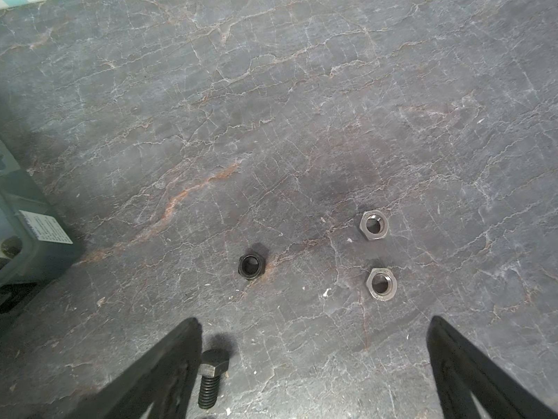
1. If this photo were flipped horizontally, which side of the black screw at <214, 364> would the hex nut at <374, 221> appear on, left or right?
left
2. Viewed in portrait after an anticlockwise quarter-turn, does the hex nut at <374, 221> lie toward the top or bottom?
top
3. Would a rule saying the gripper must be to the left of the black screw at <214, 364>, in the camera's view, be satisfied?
no
